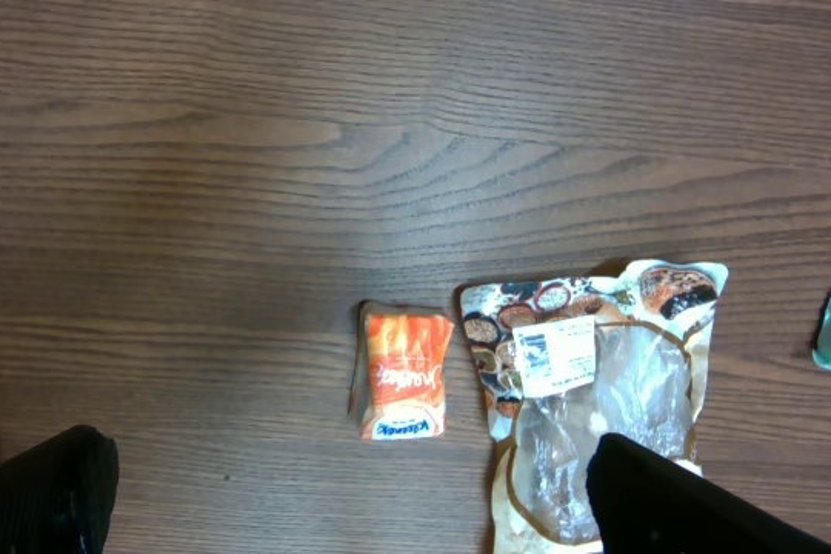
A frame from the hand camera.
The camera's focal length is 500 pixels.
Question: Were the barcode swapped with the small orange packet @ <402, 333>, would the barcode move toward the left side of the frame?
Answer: yes

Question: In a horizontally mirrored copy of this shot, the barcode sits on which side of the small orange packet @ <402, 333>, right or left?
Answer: left

